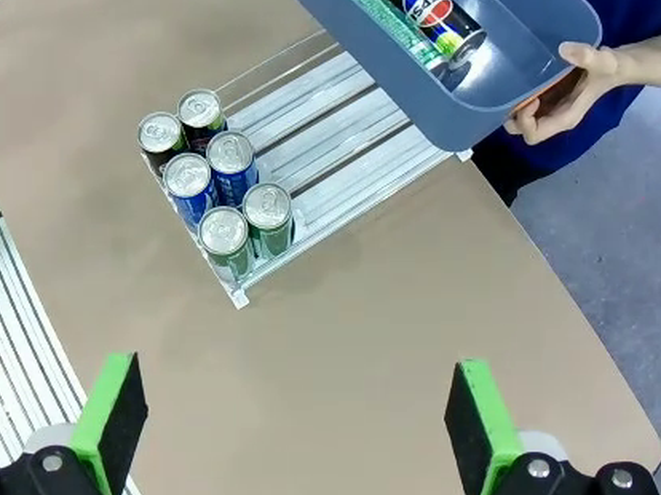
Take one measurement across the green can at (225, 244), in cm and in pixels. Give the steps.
Physical size ≈ 4.6 cm
Opposite edges: (203, 248), (247, 241)
Size in pixels = √((247 - 203)² + (248 - 241)²) = 45 px
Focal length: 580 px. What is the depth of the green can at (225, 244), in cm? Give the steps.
Distance = focal length × physical size / size in pixels = 580 × 4.6 / 45 = 59.3 cm
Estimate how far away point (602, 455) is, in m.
0.623
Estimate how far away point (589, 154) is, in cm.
176.0
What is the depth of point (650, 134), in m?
1.779
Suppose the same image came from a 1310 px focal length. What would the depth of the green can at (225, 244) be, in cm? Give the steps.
Distance = focal length × physical size / size in pixels = 1310 × 4.6 / 45 = 133.9 cm
